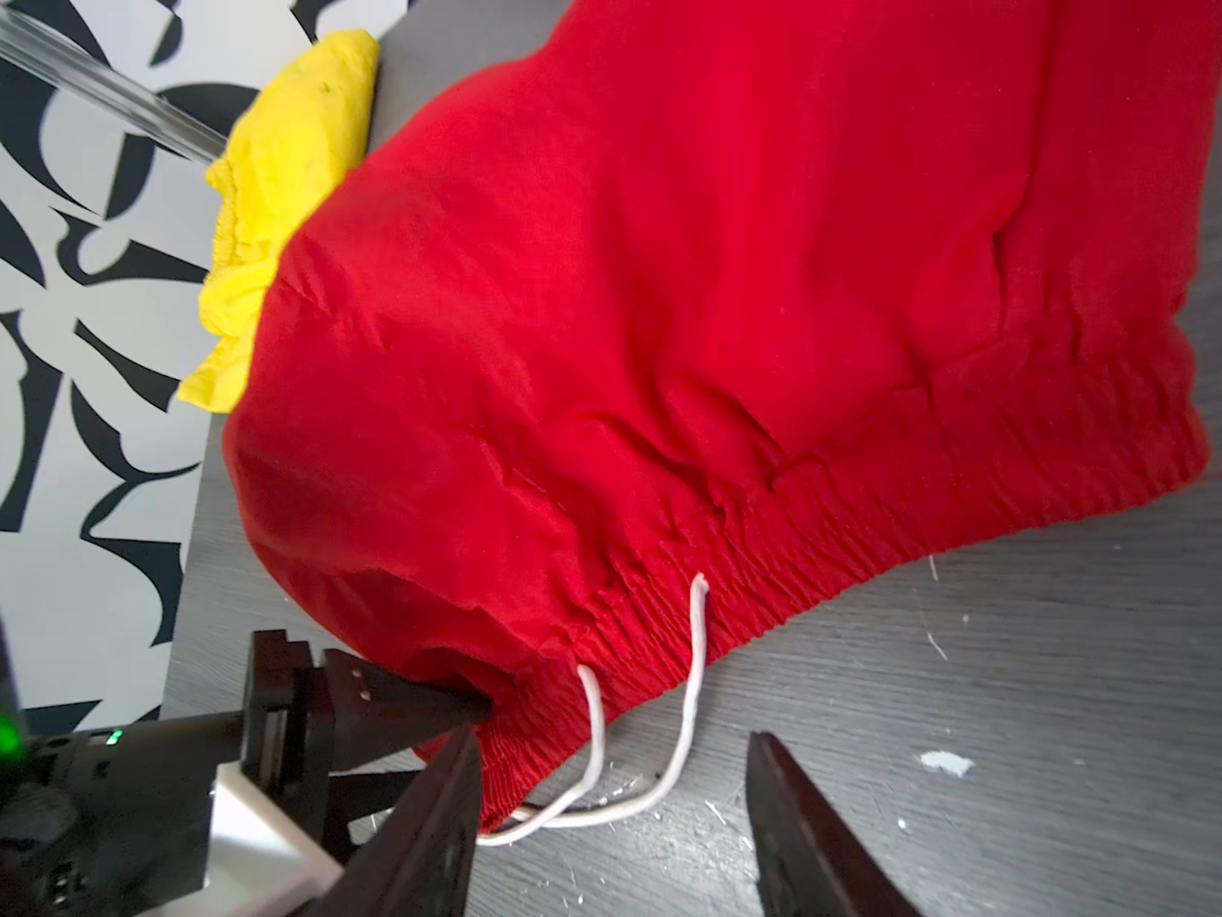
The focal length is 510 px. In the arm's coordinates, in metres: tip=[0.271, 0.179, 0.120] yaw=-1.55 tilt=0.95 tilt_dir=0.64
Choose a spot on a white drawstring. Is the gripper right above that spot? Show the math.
White drawstring: at (550, 816)
Where the gripper would land: (807, 685)
Gap right in the picture ≈ -0.115 m
Gap up in the picture ≈ -0.058 m
Picture right, in the arm's axes = (cos(yaw), sin(yaw)) = (cos(-1.55), sin(-1.55)) = (0.021, -1.000)
Picture up, in the arm's axes = (-sin(yaw), cos(yaw)) = (1.000, 0.021)
Move = gap right × picture right + gap up × picture up = -0.115 × (0.021, -1.000) + (-0.058) × (1.000, 0.021) = (-0.060, 0.114) m
Target = tip + move = (0.271, 0.179) + (-0.060, 0.114) = (0.211, 0.293) m
Length of the move = √((-0.060)² + 0.114²) = 0.129 m
Lined up (within 0.02 m)? 0.129 ≥ 0.02, so no
